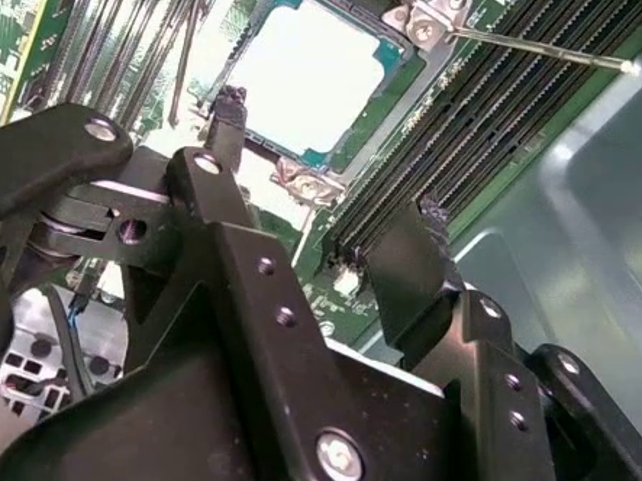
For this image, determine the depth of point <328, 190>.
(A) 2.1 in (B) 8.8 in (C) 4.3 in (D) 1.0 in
(B)
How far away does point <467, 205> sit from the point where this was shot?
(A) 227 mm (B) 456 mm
(A)
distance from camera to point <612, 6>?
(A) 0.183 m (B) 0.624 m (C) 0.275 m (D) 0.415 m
(A)
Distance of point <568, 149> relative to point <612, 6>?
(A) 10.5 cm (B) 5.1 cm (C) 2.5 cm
(B)
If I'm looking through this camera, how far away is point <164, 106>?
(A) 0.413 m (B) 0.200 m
(B)
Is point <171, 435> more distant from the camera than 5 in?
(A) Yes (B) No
(B)
